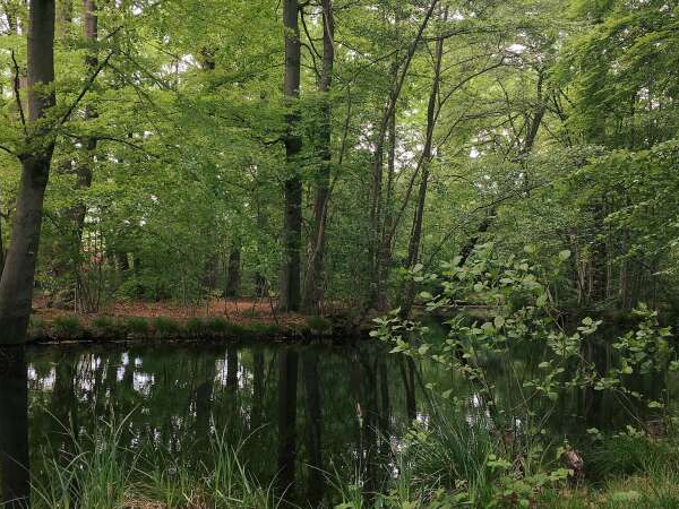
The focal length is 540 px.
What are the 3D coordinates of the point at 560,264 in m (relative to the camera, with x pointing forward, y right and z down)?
(3.03, 1.23, 0.05)

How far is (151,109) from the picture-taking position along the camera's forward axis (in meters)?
10.4

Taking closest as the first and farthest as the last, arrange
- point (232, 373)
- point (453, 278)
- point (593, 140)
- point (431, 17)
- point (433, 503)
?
point (433, 503), point (453, 278), point (232, 373), point (431, 17), point (593, 140)

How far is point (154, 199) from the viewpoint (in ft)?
40.0

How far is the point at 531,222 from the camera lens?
45.3ft

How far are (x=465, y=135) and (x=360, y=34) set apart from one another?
8.12 metres

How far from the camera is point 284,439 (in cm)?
530

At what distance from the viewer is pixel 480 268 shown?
306 centimetres

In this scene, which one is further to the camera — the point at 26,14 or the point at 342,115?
the point at 342,115

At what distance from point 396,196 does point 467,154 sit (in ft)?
24.1

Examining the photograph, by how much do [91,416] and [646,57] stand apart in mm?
13459

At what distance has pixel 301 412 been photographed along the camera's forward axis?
6.50 metres

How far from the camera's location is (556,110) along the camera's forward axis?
1906 cm

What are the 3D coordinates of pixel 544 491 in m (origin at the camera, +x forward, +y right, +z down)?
(3.26, 1.23, 1.42)

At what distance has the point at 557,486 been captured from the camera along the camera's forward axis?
3726 mm

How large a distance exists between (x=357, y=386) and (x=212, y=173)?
519 centimetres

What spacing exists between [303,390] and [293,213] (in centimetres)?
717

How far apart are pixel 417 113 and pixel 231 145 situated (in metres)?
13.5

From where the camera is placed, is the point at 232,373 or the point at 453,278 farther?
the point at 232,373

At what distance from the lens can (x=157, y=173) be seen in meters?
10.7

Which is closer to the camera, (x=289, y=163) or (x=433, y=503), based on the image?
(x=433, y=503)

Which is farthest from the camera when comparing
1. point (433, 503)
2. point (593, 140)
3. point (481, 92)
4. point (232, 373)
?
point (481, 92)

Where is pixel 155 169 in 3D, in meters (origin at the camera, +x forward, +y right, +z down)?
(10.60, -3.65, -1.70)
